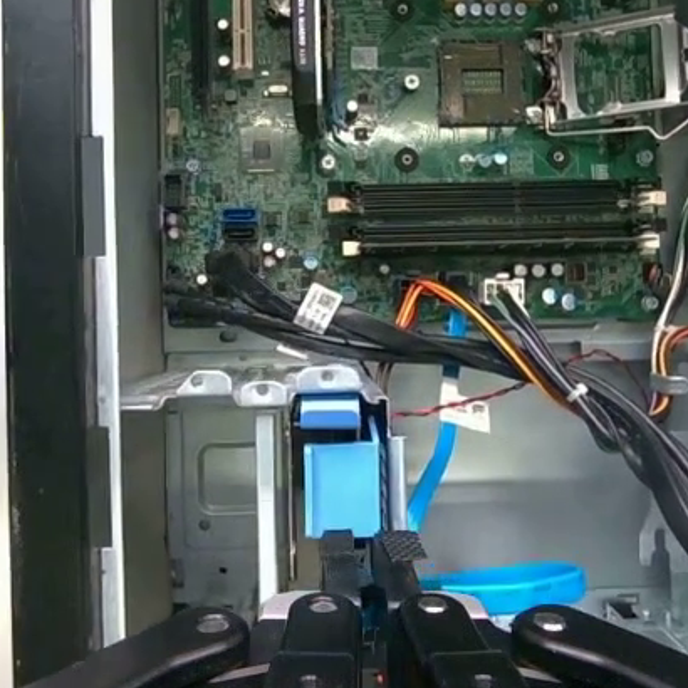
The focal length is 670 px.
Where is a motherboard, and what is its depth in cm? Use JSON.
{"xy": [366, 89], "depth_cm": 33.0}
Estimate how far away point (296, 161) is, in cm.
32.7
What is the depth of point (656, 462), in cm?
24.6
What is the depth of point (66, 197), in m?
0.169
